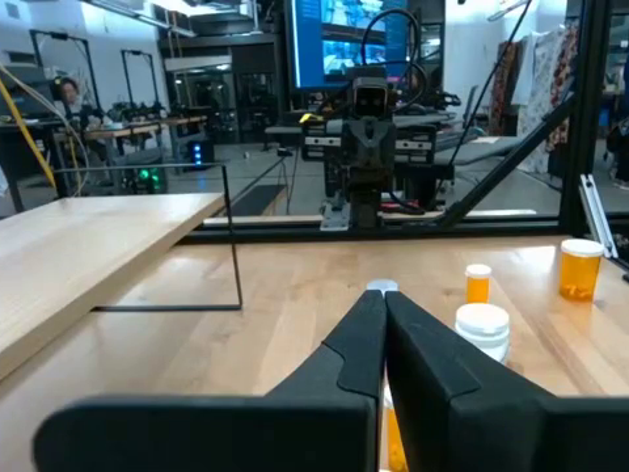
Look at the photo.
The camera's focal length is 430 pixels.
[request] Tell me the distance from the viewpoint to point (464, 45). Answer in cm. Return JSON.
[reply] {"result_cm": 426.7}
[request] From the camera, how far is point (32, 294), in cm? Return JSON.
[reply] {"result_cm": 24.2}
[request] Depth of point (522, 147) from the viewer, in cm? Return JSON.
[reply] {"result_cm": 67.6}
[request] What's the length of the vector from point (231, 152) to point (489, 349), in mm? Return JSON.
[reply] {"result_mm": 4837}
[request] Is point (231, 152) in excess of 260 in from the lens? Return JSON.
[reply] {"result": false}
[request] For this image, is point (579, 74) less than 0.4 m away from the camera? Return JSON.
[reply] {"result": false}
